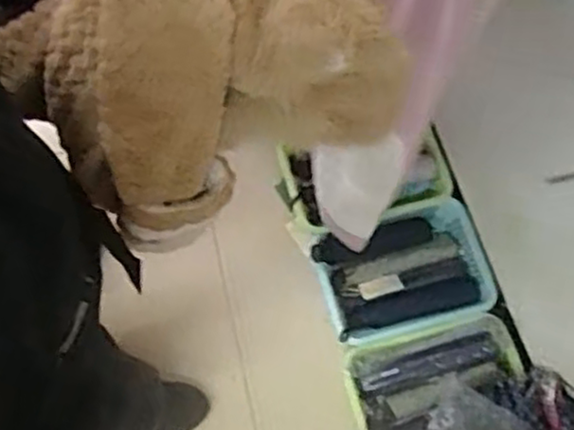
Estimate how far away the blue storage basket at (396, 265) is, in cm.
152.6
